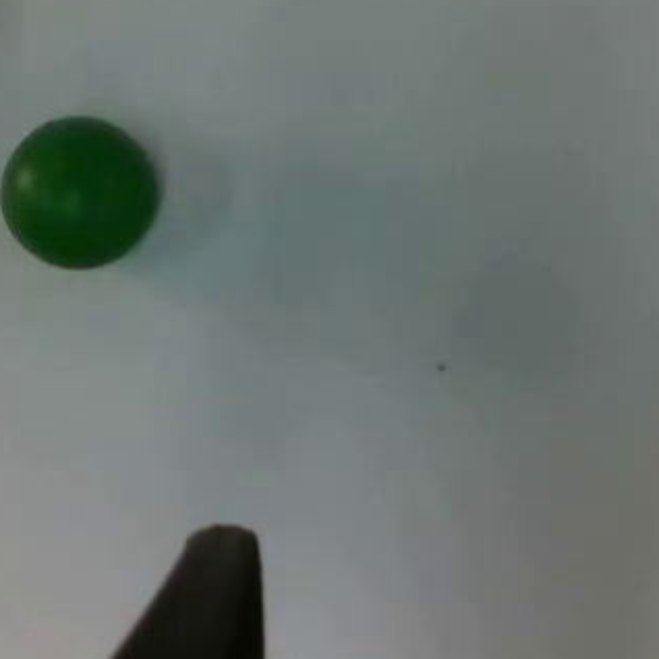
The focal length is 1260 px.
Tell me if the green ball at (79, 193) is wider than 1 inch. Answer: yes
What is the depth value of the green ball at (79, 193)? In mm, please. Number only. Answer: 350
